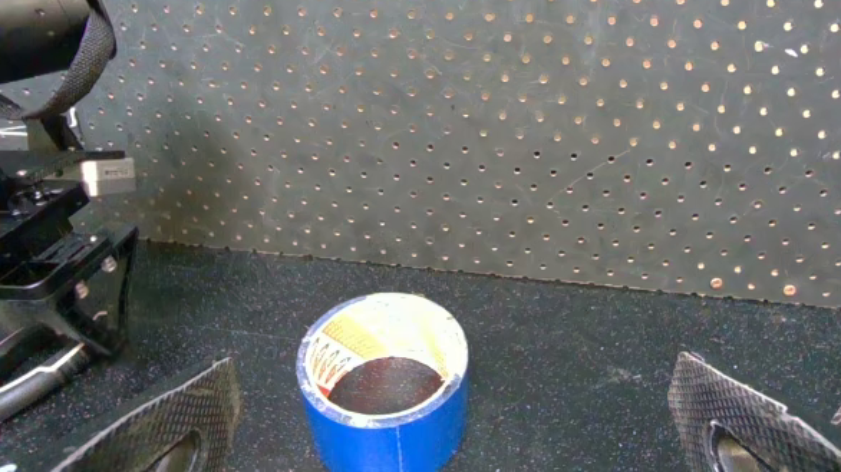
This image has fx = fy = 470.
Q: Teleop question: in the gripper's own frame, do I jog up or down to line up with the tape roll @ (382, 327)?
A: down
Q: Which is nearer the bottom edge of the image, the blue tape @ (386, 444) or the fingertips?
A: the blue tape @ (386, 444)
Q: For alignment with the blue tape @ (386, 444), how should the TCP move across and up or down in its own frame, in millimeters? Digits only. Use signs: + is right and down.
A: [-32, 113]
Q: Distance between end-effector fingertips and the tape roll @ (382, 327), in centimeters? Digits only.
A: 18.7
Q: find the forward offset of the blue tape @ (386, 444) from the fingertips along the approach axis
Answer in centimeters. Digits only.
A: 6.2
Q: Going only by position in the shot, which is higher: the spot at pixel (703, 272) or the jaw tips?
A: the spot at pixel (703, 272)
